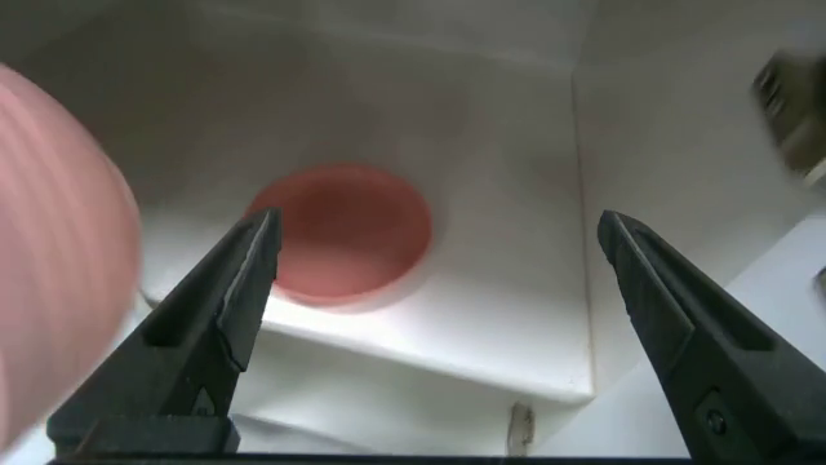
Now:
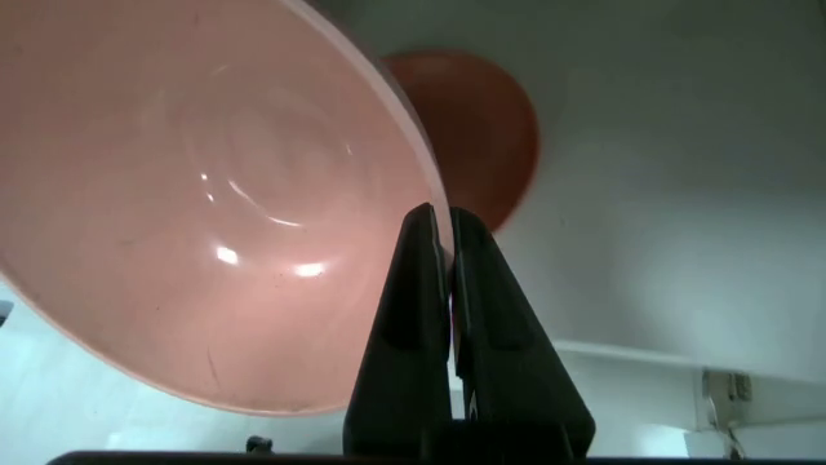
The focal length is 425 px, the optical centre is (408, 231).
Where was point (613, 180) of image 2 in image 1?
[469, 267]
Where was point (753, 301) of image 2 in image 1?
[528, 344]
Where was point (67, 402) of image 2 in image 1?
out of view
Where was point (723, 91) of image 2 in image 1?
[536, 231]
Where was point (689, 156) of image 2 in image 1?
[512, 263]
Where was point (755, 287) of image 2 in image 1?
[530, 337]
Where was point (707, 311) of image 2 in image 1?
[505, 347]
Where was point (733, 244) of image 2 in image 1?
[524, 314]
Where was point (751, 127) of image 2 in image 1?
[546, 254]
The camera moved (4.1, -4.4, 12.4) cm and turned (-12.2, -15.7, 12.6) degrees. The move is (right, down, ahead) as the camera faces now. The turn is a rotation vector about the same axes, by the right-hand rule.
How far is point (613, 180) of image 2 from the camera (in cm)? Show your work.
Same point in image 1: (469, 267)
Lens distortion: small
With the camera's turn undone = (469, 267) rotated by (12.2, 15.7, -12.6) degrees = (593, 146)
Disparity in y = 146 - 180 = -34 px
Pixels from centre = 146 - 231 = -85 px
Depth = (focal length × move down - pixels from centre × move ahead) / disparity = (425 × (-4.4) - (-85) × 12.4) / (-34) = (-1870 - (-1054)) / (-34) = -816 / (-34) = 24.0 cm
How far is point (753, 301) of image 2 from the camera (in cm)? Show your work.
Same point in image 1: (528, 344)
Lens distortion: small
With the camera's turn undone = (528, 344) rotated by (12.2, 15.7, -12.6) degrees = (677, 214)
Disparity in y = 214 - 301 = -87 px
Pixels from centre = 214 - 231 = -17 px
Depth = (focal length × move down - pixels from centre × move ahead) / disparity = (425 × (-4.4) - (-17) × 12.4) / (-87) = (-1870 - (-210.8)) / (-87) = -1659.2 / (-87) = 19.1 cm
